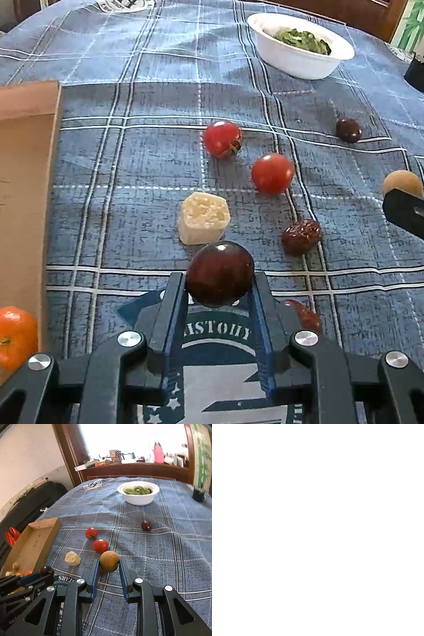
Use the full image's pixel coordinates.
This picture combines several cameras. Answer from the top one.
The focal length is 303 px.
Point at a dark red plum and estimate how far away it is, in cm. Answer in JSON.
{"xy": [220, 272], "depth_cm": 10.9}
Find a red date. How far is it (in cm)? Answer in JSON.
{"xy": [301, 237], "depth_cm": 19.9}
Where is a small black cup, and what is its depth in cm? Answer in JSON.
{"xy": [419, 74], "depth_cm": 42.9}
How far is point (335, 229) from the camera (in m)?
0.224
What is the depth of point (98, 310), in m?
0.166
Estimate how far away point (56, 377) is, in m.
0.065
